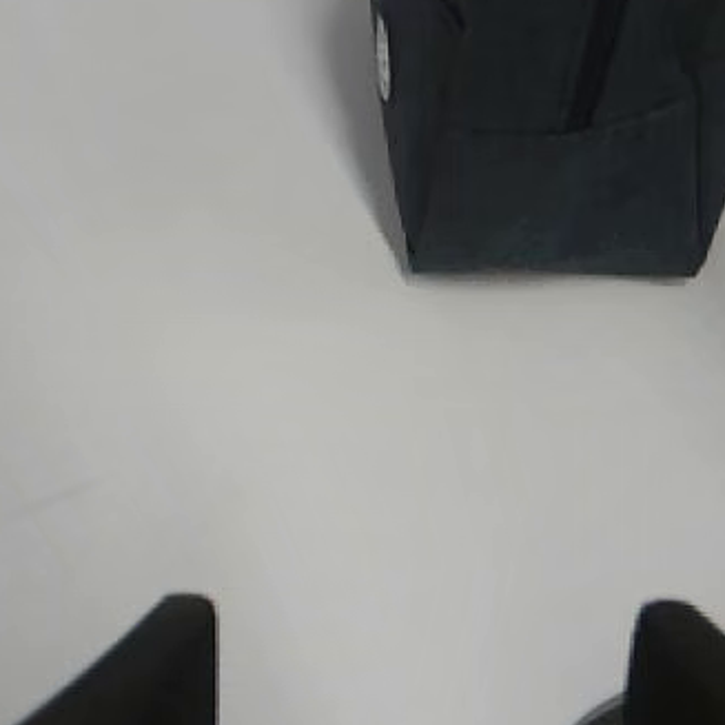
Query: In which lateral direction, left or right, does the lunch bag near x=579, y=107 sit relative to the gripper?
Result: Right.
Query: Looking at this wrist-camera photo, should the end effector go up or down to be pointed right at the lunch bag near x=579, y=107?
Result: Up.
Query: What's the forward offset of the lunch bag near x=579, y=107 from the fingertips along the tool axis, in inches?
Result: 12 inches.
